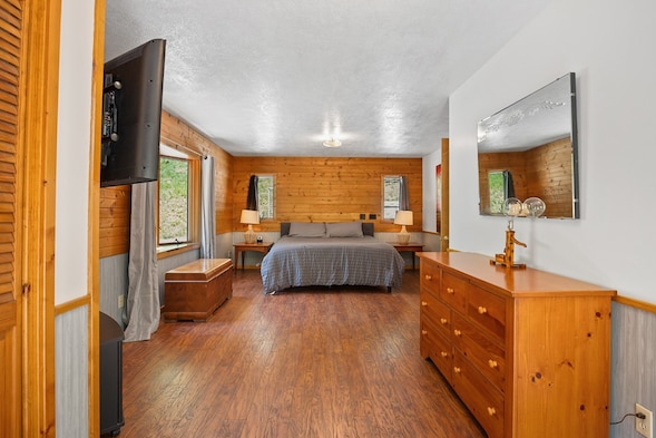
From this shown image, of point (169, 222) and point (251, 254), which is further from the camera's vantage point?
point (251, 254)

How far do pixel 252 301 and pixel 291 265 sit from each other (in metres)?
0.73

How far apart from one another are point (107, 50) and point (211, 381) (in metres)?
2.32

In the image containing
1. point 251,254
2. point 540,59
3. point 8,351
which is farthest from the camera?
point 251,254

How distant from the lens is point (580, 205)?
1653 millimetres

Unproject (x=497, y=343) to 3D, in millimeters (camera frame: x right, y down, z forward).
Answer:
(759, 558, 1538)

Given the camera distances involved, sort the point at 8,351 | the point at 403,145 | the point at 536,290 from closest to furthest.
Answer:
the point at 8,351 < the point at 536,290 < the point at 403,145

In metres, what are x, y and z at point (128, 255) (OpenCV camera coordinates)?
(-1.89, 0.35, 3.30)

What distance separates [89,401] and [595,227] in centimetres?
226

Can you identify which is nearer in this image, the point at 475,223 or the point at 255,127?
the point at 475,223

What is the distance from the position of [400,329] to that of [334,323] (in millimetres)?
656

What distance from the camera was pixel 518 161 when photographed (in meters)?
2.14

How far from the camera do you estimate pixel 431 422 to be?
184cm

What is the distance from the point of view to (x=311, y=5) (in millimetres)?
1852

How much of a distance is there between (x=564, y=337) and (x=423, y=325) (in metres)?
1.25

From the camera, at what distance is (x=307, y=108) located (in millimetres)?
3744

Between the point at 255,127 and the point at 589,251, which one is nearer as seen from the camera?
the point at 589,251

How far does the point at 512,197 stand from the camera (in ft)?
7.11

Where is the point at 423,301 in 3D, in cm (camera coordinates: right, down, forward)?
(72, 62, 257)

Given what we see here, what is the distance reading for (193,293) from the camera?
357 cm

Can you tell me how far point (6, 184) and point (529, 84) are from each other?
2473 mm

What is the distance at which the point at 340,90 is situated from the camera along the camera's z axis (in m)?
3.19

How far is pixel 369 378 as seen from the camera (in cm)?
234
